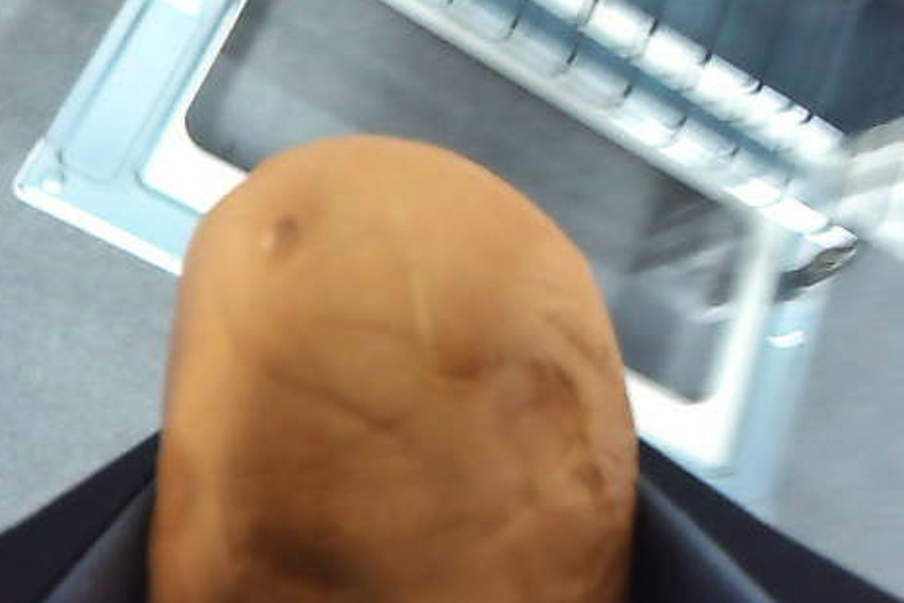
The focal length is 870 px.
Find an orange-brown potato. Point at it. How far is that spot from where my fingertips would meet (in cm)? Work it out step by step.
Where the fingertips would meet: pixel (405, 438), depth ≈ 13.4 cm
Orange-brown potato: pixel (397, 467), depth ≈ 8.3 cm
Ahead = object depth − fingertip depth = 8.3 − 13.4 = -5.1 cm
Right of the fingertips ≈ -0.1 cm
Down from the fingertips ≈ -0.7 cm
Straight-line distance = √(ahead² + right² + down²) = √((-5.1)² + (-0.1)² + (-0.7)²) = 5.1 cm
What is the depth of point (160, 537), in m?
0.09
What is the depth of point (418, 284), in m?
0.09
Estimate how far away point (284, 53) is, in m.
0.35
